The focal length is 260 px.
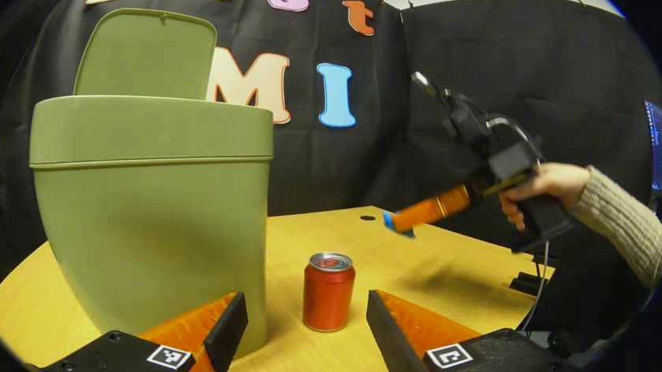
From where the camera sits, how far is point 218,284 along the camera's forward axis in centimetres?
16.6

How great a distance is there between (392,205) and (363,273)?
2.210ft

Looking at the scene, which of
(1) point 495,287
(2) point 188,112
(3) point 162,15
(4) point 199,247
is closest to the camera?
(2) point 188,112

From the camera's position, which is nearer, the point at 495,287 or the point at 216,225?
the point at 216,225

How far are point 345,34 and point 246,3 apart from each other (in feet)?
1.414

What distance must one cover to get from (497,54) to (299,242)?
3.626 ft

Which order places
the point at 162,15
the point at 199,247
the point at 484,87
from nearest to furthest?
1. the point at 199,247
2. the point at 162,15
3. the point at 484,87

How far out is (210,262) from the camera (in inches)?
6.23

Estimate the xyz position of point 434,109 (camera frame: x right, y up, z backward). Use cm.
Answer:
(45.0, 37.0, -96.1)

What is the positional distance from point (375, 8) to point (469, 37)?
494mm

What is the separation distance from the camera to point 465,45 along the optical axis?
2.692 ft

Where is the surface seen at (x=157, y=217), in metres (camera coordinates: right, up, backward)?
(-0.106, -0.023, -0.126)

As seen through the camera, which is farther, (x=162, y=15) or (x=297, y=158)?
(x=297, y=158)

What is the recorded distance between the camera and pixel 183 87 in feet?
0.872

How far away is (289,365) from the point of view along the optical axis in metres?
0.214

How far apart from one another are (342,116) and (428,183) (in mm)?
467

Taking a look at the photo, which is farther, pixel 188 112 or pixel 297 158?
pixel 297 158

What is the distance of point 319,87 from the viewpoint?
828mm

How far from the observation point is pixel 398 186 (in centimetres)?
108.1

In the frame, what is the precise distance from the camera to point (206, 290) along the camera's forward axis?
6.27 inches

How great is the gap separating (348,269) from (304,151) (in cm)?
62.1

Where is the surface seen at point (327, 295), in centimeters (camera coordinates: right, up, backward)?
(-0.1, -14.2, -26.2)

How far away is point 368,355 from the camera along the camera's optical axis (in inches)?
9.32
